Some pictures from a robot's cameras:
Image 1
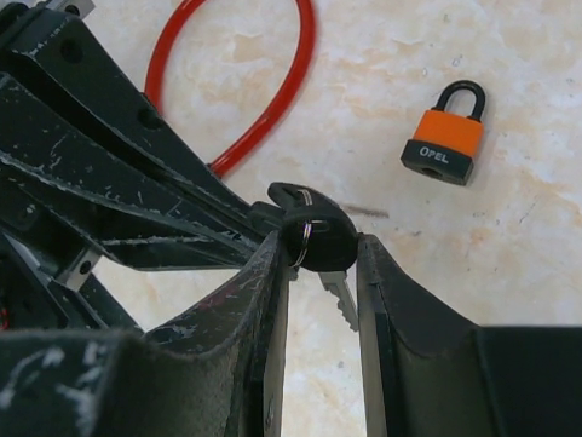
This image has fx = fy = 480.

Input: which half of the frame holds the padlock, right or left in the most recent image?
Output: right
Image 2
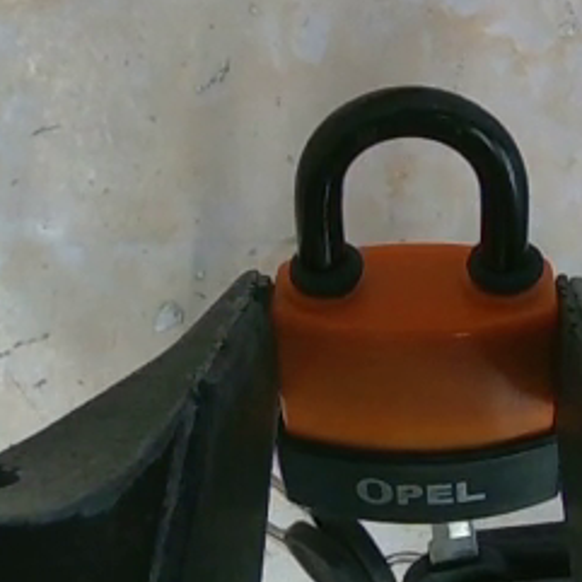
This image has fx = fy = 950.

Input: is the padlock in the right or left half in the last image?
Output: right
